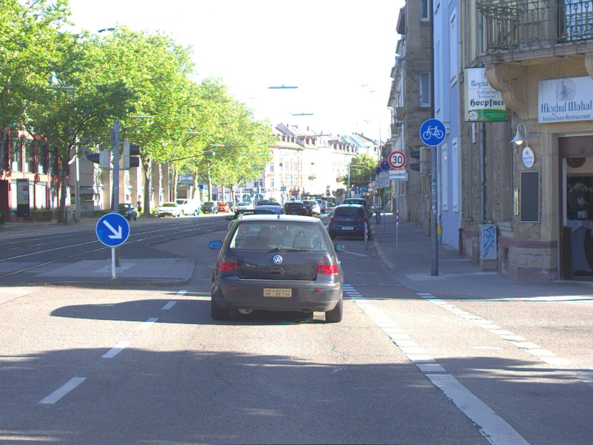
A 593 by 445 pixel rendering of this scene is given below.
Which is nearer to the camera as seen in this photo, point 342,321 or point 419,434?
point 419,434

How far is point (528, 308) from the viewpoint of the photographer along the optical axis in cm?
1973

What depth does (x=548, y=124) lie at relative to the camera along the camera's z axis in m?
24.2

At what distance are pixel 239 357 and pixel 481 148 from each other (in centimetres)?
2303

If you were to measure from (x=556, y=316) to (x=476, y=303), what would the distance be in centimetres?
289

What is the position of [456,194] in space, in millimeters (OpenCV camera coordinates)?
(5667, -973, 44854)

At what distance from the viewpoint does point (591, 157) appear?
78.2 feet

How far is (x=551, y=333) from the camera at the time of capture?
1573 centimetres

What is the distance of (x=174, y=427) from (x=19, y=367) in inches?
136

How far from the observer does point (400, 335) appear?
1531 cm

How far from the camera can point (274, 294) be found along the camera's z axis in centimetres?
1539

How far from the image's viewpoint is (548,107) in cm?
2424

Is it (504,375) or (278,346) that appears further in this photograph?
(278,346)

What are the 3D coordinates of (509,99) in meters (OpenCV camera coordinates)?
(4.22, -2.42, 25.13)

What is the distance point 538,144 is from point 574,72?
1554mm

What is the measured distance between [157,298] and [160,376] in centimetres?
861

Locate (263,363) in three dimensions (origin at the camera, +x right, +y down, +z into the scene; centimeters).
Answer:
(-32, 136, 1234)

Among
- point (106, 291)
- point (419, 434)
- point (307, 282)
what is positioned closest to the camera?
point (419, 434)

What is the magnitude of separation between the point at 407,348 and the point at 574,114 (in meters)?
10.9

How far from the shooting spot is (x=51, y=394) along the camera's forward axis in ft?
32.9

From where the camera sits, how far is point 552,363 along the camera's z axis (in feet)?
42.2

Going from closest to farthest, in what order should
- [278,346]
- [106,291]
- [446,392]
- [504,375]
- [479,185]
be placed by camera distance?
[446,392] → [504,375] → [278,346] → [106,291] → [479,185]

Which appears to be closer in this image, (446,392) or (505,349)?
(446,392)
